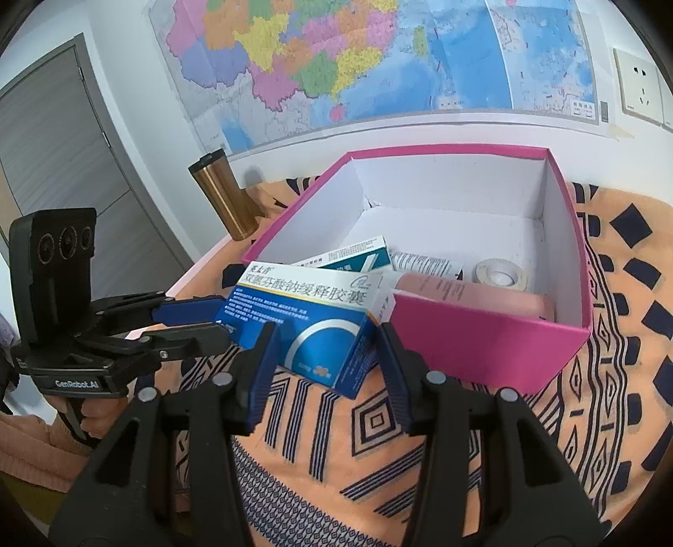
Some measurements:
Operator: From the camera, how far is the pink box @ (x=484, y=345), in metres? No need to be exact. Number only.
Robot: 0.13
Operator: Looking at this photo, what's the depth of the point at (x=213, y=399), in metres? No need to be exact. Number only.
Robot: 0.06
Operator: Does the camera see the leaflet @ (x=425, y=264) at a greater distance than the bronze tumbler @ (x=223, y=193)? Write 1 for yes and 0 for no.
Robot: 0
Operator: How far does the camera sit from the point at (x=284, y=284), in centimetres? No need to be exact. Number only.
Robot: 15
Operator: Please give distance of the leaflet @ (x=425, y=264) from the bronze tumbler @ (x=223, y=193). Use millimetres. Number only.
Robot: 404
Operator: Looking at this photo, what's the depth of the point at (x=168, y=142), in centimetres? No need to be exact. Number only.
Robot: 76
